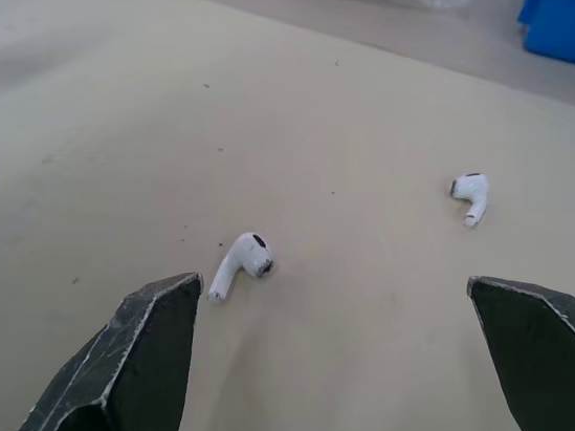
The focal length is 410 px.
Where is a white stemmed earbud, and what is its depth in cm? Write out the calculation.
Pixel: (250, 253)
Opposite edges: (215, 278), (267, 245)
Size in the image = √((267 − 215)² + (278 − 245)²) = 62 px
Real size ≈ 2.3 cm
Depth = focal length × real size ÷ size in the image = 410 × 2.3 ÷ 62 = 15.2 cm
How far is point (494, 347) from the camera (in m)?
0.09
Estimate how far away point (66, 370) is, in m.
0.06
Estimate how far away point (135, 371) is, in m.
0.07
